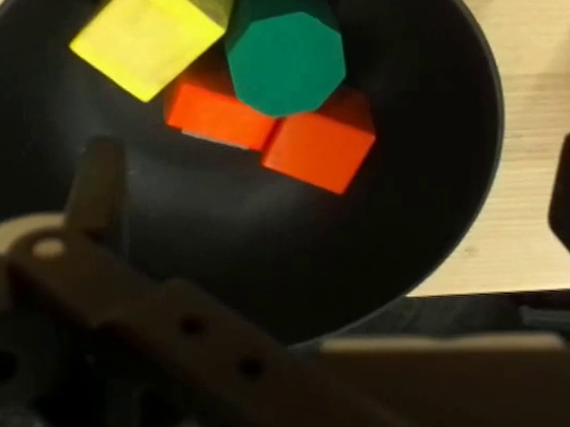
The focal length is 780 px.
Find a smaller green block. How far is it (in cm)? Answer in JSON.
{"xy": [283, 41], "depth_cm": 24.4}
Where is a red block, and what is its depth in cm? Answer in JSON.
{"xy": [322, 142], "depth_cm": 27.4}
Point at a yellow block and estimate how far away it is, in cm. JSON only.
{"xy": [161, 20], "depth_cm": 23.7}
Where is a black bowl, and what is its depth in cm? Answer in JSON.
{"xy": [302, 253], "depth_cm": 29.5}
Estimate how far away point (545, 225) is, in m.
0.353
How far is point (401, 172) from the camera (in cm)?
27.9
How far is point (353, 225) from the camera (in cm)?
29.0
